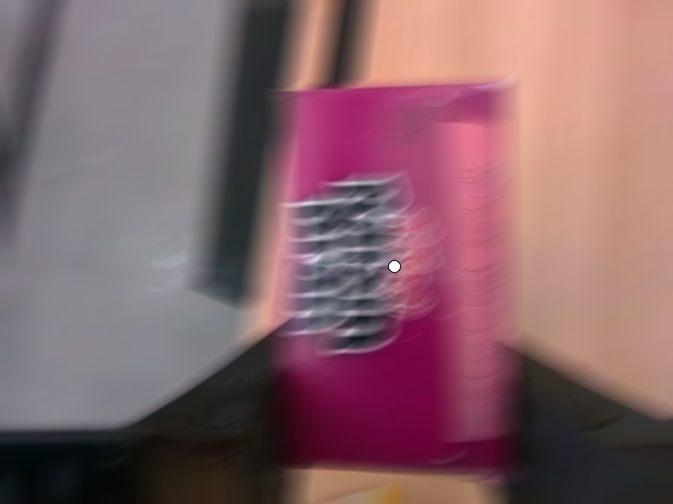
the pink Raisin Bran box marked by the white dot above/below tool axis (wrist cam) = 0.03 m up.
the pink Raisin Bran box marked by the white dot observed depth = 0.08 m.
